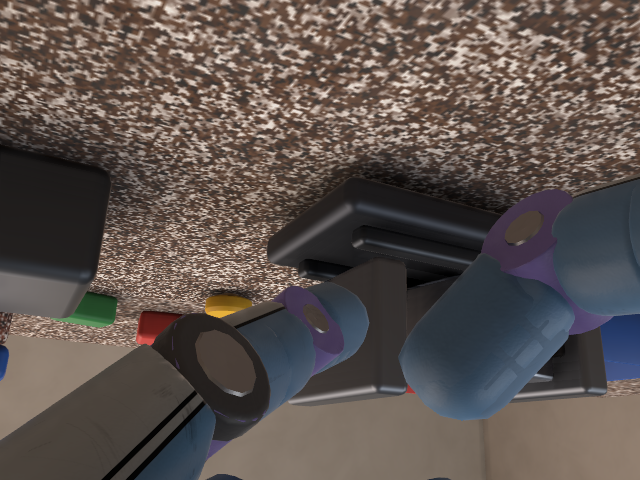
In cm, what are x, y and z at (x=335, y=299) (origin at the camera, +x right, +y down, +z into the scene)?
(0.4, 1.5, 15.3)

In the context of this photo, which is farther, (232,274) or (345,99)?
(232,274)

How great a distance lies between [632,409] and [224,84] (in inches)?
130.87

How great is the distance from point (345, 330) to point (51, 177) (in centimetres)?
18.7

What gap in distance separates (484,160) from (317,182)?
0.267ft

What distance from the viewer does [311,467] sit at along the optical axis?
3288mm

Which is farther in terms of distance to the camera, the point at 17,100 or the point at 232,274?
the point at 232,274

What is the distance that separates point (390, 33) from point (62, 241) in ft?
0.561

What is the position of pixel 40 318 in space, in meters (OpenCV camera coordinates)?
(-0.301, 0.084, 0.645)

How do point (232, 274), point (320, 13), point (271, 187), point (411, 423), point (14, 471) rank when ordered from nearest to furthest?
point (14, 471)
point (320, 13)
point (271, 187)
point (232, 274)
point (411, 423)

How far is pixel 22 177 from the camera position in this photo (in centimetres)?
26.9

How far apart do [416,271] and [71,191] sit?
0.617ft

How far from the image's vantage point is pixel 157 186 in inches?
12.29

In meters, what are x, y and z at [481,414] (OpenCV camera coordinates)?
(0.029, 0.031, 0.108)

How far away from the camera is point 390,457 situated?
352.6cm

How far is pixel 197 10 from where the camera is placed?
187 millimetres

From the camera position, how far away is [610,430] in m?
3.082

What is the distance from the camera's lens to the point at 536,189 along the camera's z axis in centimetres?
30.0

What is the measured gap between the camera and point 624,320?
0.468 m

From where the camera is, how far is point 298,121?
0.247 metres

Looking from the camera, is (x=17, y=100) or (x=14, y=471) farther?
(x=17, y=100)

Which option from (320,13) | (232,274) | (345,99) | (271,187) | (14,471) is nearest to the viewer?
(14,471)

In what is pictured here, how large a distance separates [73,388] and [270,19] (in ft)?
9.889
